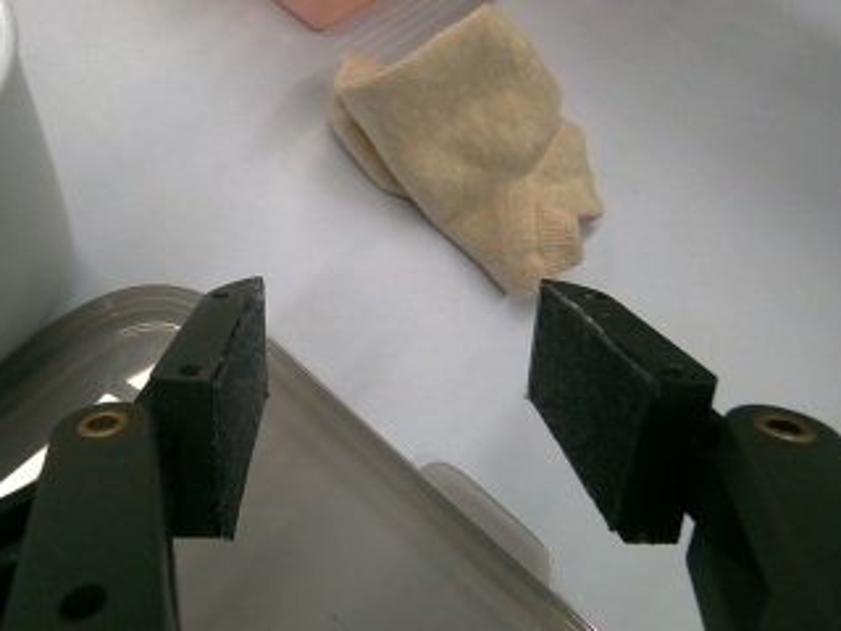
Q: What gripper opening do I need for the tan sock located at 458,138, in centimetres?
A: 5.6 cm
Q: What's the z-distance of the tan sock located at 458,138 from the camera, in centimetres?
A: 17.2 cm
